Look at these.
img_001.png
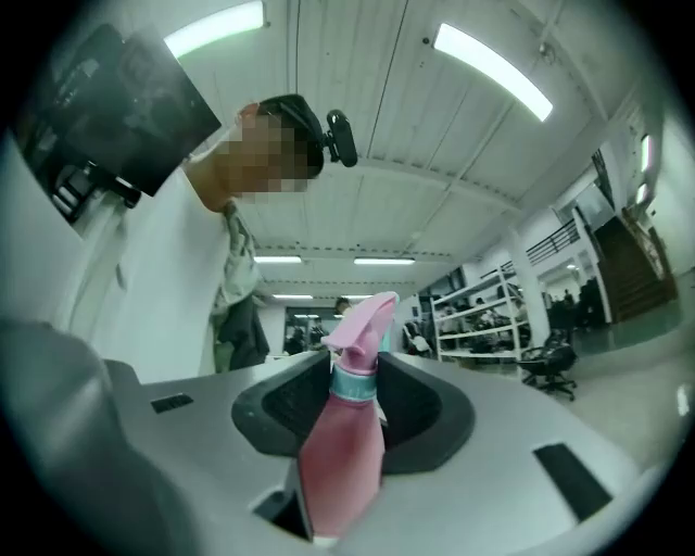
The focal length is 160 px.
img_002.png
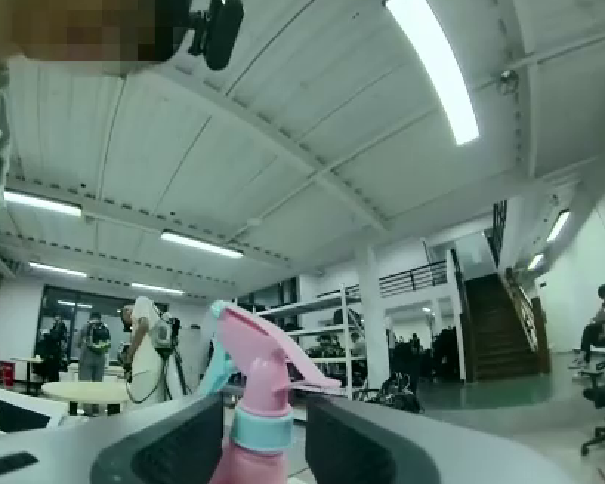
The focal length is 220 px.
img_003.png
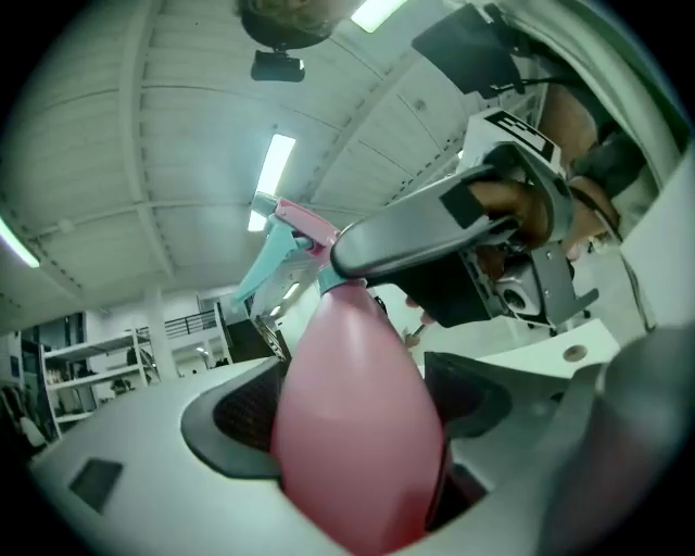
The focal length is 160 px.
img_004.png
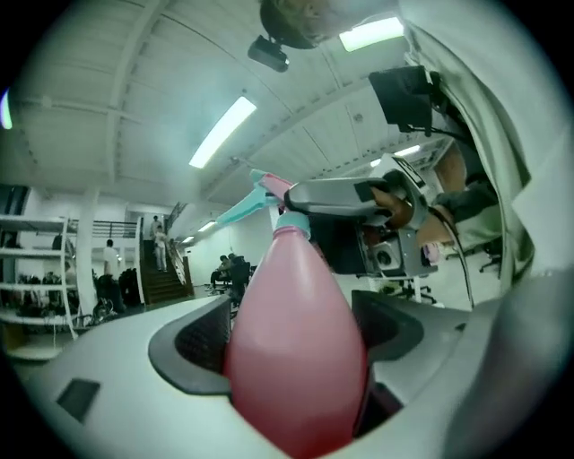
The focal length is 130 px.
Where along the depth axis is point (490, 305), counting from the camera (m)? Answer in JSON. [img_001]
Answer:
{"answer_m": 2.24}
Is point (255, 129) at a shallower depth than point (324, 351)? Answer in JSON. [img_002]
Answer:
{"answer": true}
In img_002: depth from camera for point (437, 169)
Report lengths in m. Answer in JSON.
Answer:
{"answer_m": 2.33}
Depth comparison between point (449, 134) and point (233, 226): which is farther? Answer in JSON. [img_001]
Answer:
{"answer": "point (449, 134)"}
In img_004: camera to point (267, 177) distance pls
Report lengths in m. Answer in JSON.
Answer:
{"answer_m": 0.14}
